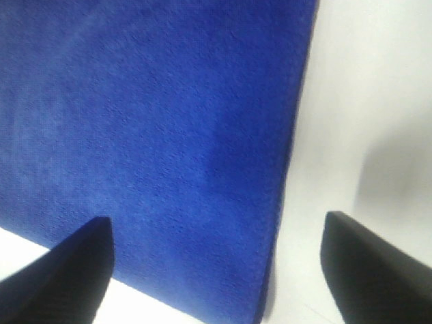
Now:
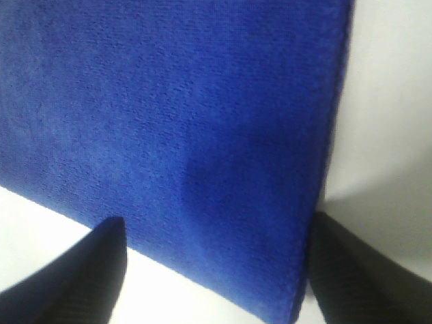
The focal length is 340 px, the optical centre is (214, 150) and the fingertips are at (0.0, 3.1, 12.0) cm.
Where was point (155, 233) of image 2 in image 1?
[142, 268]
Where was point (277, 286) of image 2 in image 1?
[241, 306]
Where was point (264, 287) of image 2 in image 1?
[231, 307]
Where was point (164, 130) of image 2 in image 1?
[158, 185]
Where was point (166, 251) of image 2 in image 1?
[150, 283]
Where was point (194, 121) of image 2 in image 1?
[182, 179]
